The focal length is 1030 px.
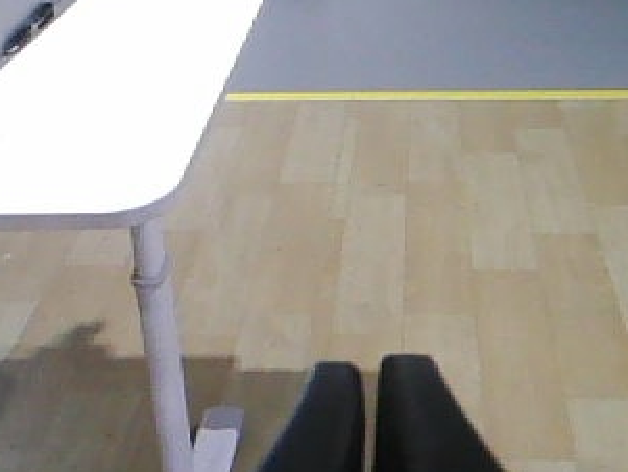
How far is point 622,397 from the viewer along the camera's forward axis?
154.6cm

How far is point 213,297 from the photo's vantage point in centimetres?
184.5

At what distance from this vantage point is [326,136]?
2.390 metres

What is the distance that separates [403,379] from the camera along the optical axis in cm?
11.2

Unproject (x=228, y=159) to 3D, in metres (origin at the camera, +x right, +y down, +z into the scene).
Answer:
(-0.190, -0.170, 2.305)

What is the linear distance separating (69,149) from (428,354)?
92.1 centimetres

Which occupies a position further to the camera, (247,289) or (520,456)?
(247,289)

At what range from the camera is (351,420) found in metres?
0.101

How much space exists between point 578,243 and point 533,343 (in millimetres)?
338

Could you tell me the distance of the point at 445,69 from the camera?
2.718 meters

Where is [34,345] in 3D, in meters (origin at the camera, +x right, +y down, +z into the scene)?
(-0.458, 0.179, 1.746)

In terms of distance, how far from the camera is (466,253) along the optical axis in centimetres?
192.4

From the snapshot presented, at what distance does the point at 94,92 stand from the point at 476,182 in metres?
1.320

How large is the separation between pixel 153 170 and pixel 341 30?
7.393 ft

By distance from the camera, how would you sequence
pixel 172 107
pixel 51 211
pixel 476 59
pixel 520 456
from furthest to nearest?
pixel 476 59, pixel 520 456, pixel 172 107, pixel 51 211

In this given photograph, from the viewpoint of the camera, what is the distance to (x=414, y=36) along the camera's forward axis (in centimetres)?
295.1

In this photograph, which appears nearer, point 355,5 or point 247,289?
point 247,289

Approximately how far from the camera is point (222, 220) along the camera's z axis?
2084 mm

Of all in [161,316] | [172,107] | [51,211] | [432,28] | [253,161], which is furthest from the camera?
[432,28]

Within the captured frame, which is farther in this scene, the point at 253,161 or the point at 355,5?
the point at 355,5

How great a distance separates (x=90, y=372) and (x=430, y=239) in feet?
2.239

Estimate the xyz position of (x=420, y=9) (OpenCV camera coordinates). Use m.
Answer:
(0.330, -0.702, 3.150)

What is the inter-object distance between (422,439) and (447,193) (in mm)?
2057
